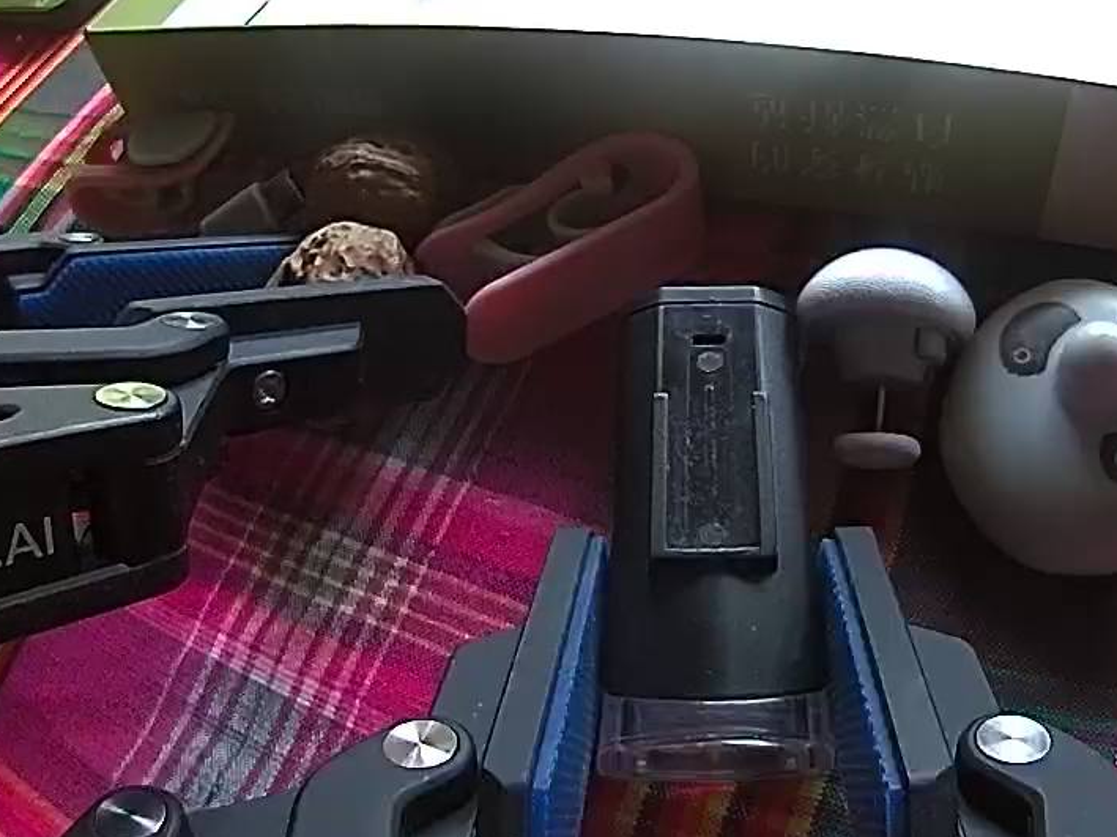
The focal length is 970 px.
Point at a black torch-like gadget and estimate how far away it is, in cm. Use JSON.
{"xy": [712, 632], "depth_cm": 10.3}
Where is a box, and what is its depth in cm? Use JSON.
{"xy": [1002, 21], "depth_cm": 20.2}
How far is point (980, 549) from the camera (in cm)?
12.9
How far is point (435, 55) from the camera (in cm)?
16.3
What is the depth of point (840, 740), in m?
0.095
